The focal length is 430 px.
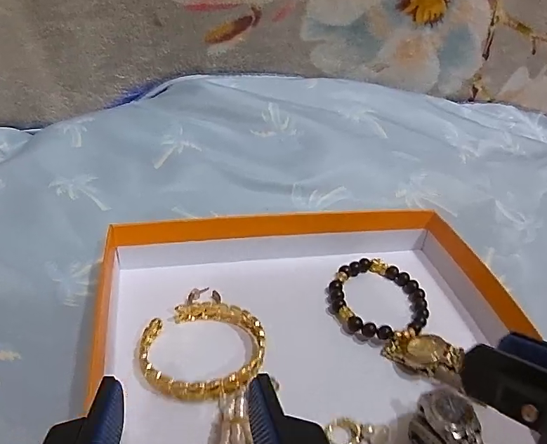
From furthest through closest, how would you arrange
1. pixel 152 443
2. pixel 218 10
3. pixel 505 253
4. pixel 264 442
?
pixel 218 10 > pixel 505 253 > pixel 152 443 > pixel 264 442

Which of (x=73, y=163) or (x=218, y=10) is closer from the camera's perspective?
(x=73, y=163)

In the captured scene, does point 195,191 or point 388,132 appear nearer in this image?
point 195,191

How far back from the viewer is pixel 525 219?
1.096ft

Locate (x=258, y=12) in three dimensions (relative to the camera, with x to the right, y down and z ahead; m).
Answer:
(-0.006, -0.200, 0.378)

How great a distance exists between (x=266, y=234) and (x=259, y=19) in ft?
0.788

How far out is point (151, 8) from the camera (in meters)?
0.354

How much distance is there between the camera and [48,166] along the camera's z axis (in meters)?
0.308

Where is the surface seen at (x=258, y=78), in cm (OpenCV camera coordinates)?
(-1.0, -14.0, 40.9)

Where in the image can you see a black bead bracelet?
(378, 296)

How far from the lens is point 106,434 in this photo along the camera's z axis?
86mm

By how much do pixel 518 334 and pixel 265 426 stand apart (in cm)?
11.1

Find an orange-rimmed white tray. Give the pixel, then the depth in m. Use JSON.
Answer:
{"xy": [100, 352], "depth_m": 0.161}

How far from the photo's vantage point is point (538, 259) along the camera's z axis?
295 millimetres

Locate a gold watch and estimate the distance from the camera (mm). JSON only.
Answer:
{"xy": [423, 353], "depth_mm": 194}

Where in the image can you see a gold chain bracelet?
(202, 345)

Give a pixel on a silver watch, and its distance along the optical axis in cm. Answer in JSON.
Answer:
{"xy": [448, 436], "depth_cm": 14.5}

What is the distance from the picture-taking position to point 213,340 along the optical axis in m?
0.203

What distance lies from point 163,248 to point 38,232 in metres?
0.092

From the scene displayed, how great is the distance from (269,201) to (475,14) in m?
0.335

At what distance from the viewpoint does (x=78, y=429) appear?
0.081 metres

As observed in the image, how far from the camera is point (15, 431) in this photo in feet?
0.464
